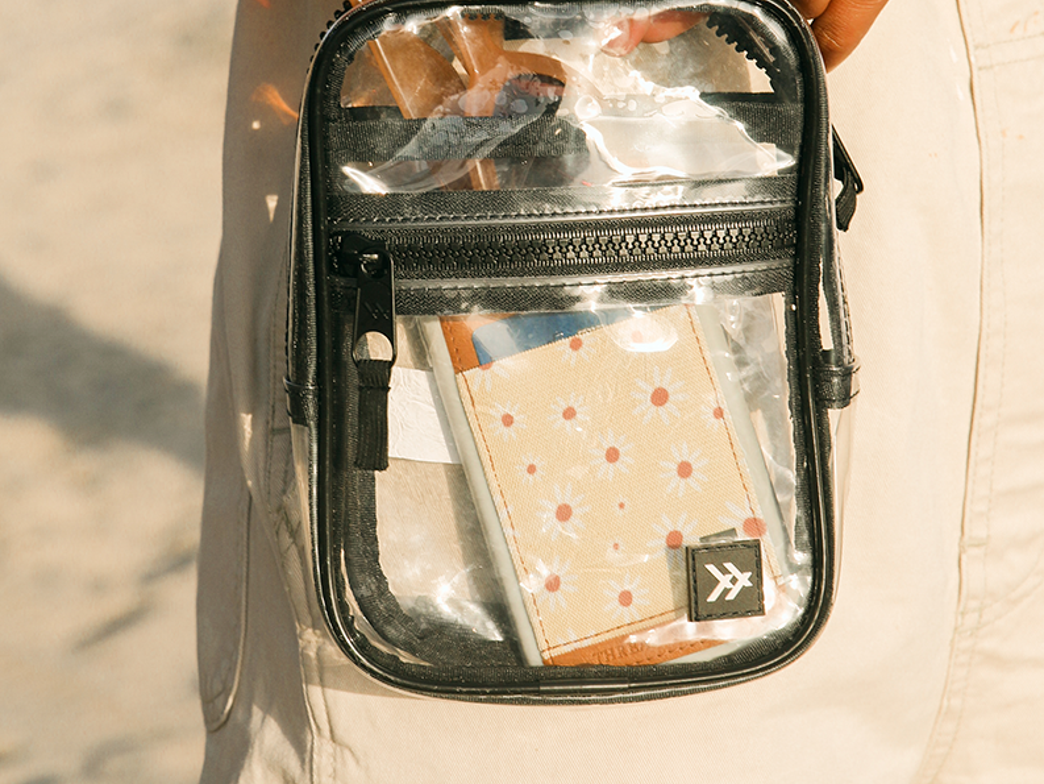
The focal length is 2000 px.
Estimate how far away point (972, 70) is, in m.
0.54
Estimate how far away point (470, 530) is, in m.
0.51
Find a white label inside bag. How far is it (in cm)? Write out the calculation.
Pixel: (417, 418)
Edges: (400, 365), (432, 463)
Size in the image = √((432 - 400)² + (463 - 365)²) = 103 px
Real size ≈ 2.6 cm
Depth = focal length × real size / size in the image = 2000 × 2.6 / 103 = 50.5 cm
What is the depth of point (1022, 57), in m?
0.54
